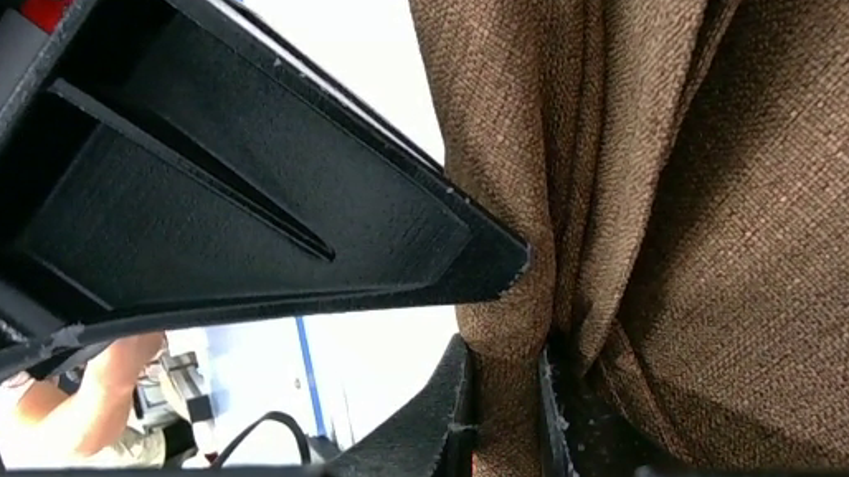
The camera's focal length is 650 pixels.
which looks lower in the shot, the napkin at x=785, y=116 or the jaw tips the jaw tips
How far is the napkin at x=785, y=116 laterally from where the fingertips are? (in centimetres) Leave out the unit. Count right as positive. 4.1
